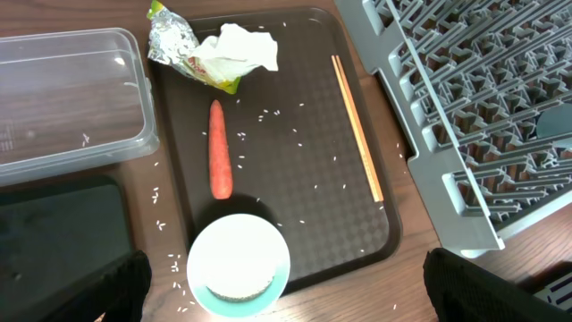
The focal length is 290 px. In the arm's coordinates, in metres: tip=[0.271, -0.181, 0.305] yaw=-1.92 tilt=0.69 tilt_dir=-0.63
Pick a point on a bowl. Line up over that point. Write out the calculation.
Bowl: at (239, 241)
Where the gripper would land: (236, 232)
Offset right in the picture ~ 0.005 m
Offset up in the picture ~ -0.012 m
Picture right, in the arm's axes = (cos(yaw), sin(yaw)) = (cos(-1.92), sin(-1.92)) = (-0.342, -0.940)
Picture up, in the arm's axes = (-sin(yaw), cos(yaw)) = (0.940, -0.342)
Move = offset right * picture right + offset up * picture up = 0.005 * (-0.342, -0.940) + (-0.012) * (0.940, -0.342) = (-0.013, -0.001) m
Goal = tip + move = (0.271, -0.181) + (-0.013, -0.001) = (0.258, -0.182) m
Distance to move = sqrt((-0.013)**2 + (-0.001)**2) = 0.013 m
Lined up already (within 0.02 m)? 0.013 < 0.02, so yes
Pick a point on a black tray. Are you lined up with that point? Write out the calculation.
Black tray: at (346, 237)
Where the gripper would land: (236, 232)
Offset right in the picture ~ 0.160 m
Offset up in the picture ~ -0.008 m
Picture right, in the arm's axes = (cos(yaw), sin(yaw)) = (cos(-1.92), sin(-1.92)) = (-0.342, -0.940)
Picture up, in the arm's axes = (-sin(yaw), cos(yaw)) = (0.940, -0.342)
Move = offset right * picture right + offset up * picture up = 0.160 * (-0.342, -0.940) + (-0.008) * (0.940, -0.342) = (-0.062, -0.148) m
Goal = tip + move = (0.271, -0.181) + (-0.062, -0.148) = (0.209, -0.329) m
Distance to move = sqrt((-0.062)**2 + (-0.148)**2) = 0.160 m
Lined up (within 0.02 m)? 0.160 >= 0.02, so no
